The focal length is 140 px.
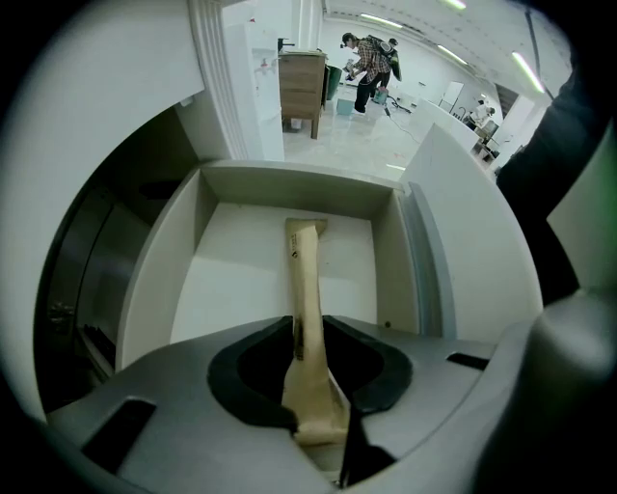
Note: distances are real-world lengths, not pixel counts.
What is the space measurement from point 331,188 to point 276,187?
0.060 metres

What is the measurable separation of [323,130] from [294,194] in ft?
5.619

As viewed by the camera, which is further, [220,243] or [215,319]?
[220,243]

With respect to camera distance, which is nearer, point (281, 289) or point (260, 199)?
point (281, 289)

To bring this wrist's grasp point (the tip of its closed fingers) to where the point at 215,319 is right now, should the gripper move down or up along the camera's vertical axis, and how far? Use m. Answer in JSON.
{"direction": "down", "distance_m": 0.020}

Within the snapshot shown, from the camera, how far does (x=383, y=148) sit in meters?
1.319

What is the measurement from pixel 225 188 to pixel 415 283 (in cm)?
21.5

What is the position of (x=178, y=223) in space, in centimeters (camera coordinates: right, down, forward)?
(-13.0, -2.3, 11.5)

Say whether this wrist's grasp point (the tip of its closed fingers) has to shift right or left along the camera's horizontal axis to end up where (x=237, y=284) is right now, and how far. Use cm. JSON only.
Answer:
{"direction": "left", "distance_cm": 8.1}

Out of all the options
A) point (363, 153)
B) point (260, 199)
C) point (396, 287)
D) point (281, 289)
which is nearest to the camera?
point (396, 287)

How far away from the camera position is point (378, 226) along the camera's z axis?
0.169 metres

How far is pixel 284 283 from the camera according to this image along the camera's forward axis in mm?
143

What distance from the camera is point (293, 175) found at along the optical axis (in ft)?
0.451

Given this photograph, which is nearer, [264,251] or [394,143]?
[264,251]

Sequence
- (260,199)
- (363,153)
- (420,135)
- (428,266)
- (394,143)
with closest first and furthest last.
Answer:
(428,266)
(260,199)
(363,153)
(394,143)
(420,135)

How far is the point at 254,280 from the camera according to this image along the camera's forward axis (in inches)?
5.55

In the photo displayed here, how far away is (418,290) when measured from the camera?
0.303ft

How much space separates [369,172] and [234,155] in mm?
1206

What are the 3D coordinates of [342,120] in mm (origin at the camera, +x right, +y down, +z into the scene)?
(452, -1717, 1584)

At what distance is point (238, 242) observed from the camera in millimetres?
155

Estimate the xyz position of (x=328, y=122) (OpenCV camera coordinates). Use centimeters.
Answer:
(23.7, -156.7, 149.6)

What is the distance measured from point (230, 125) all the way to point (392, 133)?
243.5 centimetres

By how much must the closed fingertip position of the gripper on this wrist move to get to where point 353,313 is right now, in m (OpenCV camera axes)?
(0.038, 0.017, 0.032)

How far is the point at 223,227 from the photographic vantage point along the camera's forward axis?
0.161 meters

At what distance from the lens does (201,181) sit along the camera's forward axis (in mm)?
136

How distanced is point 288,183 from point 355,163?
122.6 centimetres

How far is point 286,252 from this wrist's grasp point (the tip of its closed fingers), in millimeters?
74
